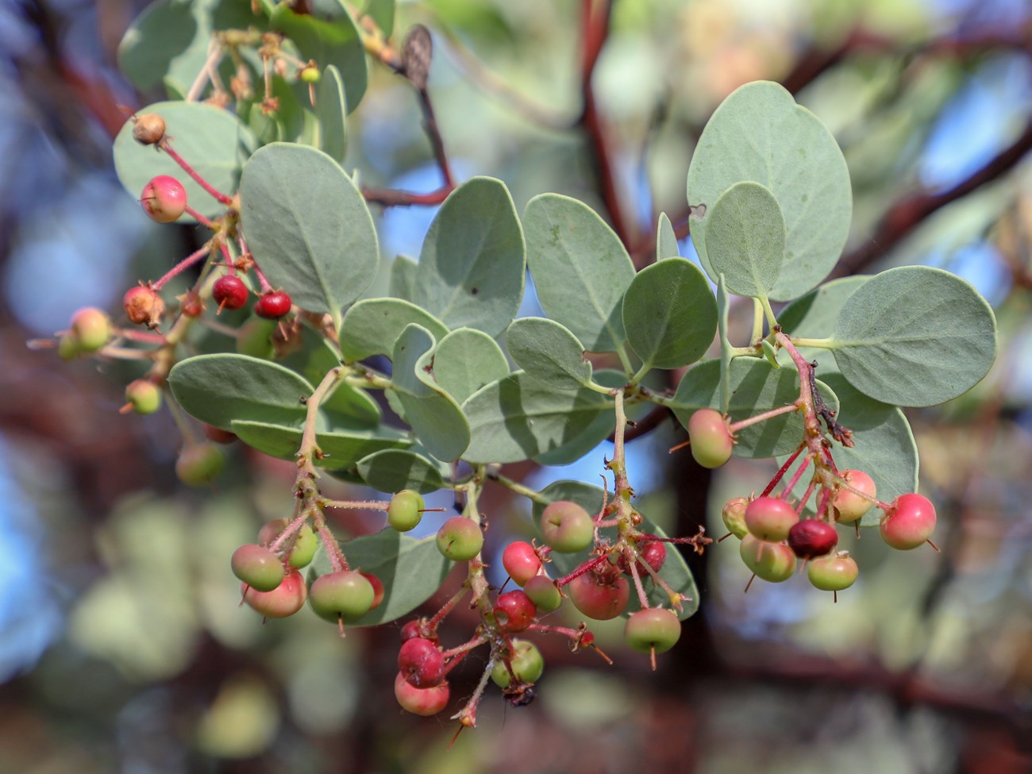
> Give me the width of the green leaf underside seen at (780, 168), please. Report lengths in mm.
23 mm.
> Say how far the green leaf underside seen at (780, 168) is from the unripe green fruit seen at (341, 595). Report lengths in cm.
8.6 cm.
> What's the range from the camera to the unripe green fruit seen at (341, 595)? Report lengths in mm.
186 mm.
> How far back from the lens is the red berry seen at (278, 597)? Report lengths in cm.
18.9 cm.
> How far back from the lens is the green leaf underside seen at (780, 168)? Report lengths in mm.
194 mm.
